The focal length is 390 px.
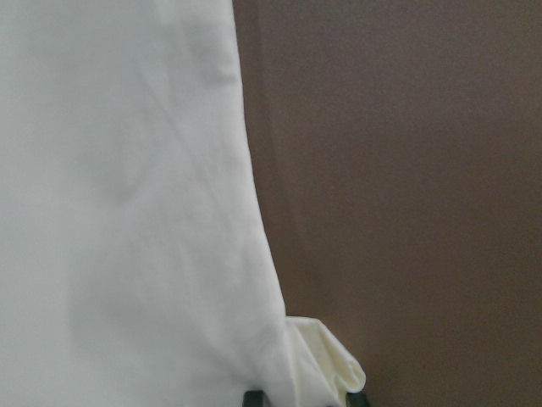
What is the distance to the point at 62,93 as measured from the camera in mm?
168

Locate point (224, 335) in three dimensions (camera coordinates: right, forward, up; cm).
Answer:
(-1.9, 15.7, -5.3)

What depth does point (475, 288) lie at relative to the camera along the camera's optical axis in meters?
0.153

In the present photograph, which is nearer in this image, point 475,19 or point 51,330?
point 475,19

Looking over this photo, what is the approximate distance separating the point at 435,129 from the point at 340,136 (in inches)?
1.44

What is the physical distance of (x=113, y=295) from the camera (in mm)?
167

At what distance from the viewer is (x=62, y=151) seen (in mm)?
168

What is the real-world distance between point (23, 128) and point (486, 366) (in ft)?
0.706

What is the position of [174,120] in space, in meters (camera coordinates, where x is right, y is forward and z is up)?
(-0.040, 0.163, 0.034)

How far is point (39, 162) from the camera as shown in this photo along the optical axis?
0.170 metres

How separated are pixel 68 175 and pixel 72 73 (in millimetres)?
44

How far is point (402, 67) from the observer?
0.506ft

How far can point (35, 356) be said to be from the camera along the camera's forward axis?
0.173 m

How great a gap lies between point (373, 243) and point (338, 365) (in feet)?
0.162

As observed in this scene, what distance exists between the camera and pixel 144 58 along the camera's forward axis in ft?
0.538

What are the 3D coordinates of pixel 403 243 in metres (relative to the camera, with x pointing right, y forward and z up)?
(0.052, 0.156, -0.016)

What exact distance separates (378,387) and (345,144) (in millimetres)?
98

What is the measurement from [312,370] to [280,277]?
3.7 centimetres

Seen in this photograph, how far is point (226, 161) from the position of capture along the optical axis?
0.161 m
